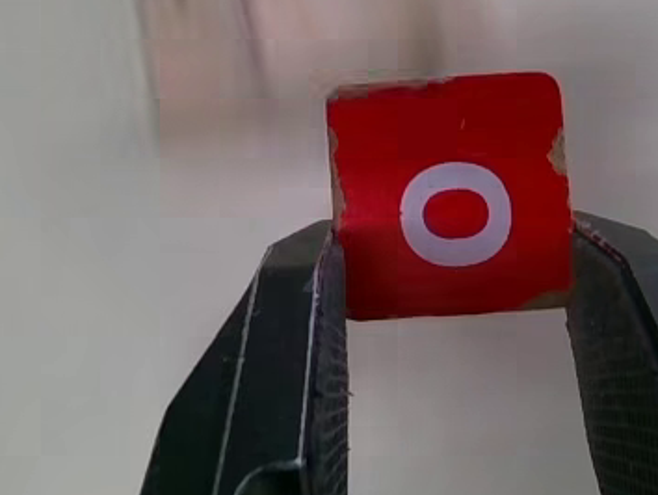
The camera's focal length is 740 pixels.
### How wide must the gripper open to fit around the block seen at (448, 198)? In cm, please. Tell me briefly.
The width across the block seen at (448, 198) works out to 3.0 cm.

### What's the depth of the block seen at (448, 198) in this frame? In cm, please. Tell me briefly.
The range from the camera to the block seen at (448, 198) is 9.3 cm.

